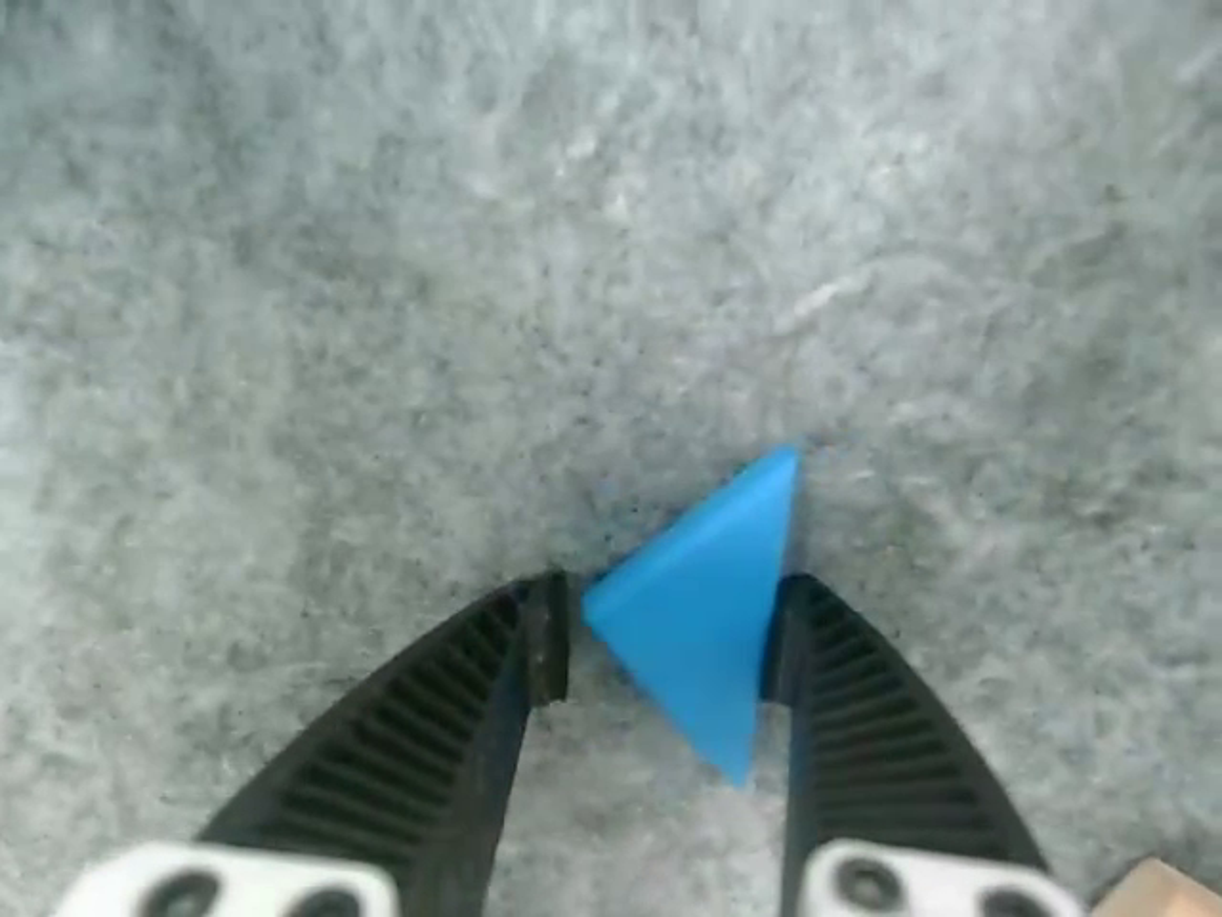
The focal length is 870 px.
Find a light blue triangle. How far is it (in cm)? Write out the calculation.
Pixel: (680, 610)
Edge pixels: (593, 587), (770, 616)
Size in the image = sqrt((770 - 593)^2 + (616 - 587)^2) = 179 px
Real size ≈ 2.4 cm
Depth = focal length * real size / size in the image = 870 * 2.4 / 179 = 11.7 cm
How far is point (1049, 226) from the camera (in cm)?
10.8
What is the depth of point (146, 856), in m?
0.07
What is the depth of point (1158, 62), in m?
0.10
